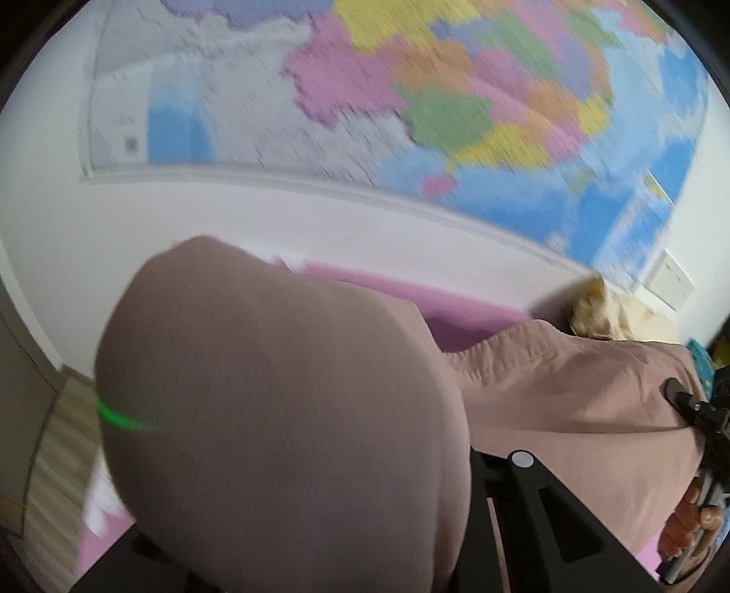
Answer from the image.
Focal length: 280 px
<question>Which object lies further away from the lens, point x=504, y=149 or point x=351, y=271? Tell me briefly.</question>
<answer>point x=351, y=271</answer>
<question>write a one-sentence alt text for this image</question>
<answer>A gripper camera view of brownish-pink fabric held up close, with a colorful map on the white wall behind it.</answer>
<question>Depth of point x=243, y=133 from the viewer, in cm? Answer in a sentence.</question>
<answer>Its depth is about 23.2 cm.</answer>
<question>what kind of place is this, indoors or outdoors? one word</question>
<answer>Indoors</answer>
<question>I'm checking: the pink bedsheet at x=456, y=315 further than 80 cm from the camera? (yes/no)</question>
<answer>No.</answer>
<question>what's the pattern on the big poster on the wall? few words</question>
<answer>map with multicolored regions</answer>
<question>From where this photo was taken, how far away is point x=518, y=247, in cm? Tell me briefly.</question>
<answer>Estimated at 31.1 cm.</answer>
